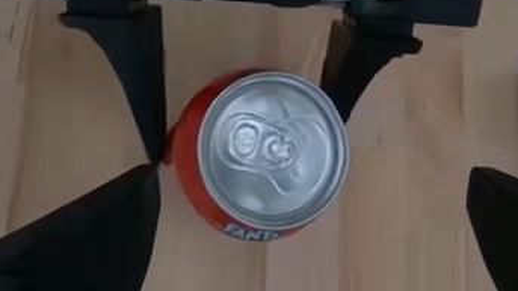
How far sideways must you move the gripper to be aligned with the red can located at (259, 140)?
Roughly 18 millimeters left.
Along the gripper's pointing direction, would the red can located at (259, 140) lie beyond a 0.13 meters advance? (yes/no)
No.
